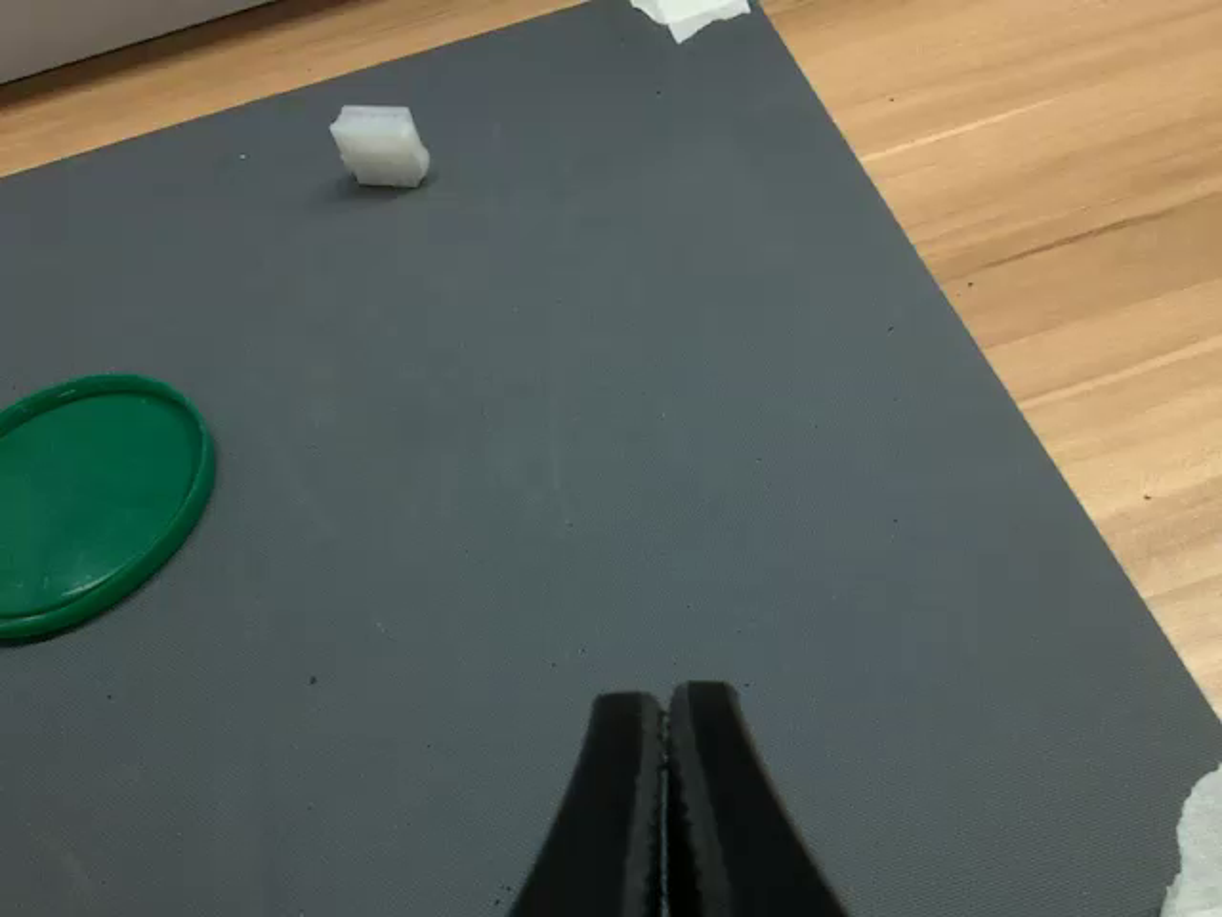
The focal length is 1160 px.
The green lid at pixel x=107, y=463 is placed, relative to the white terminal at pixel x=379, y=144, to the left in this shot.
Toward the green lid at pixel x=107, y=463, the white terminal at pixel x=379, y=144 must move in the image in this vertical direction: down.
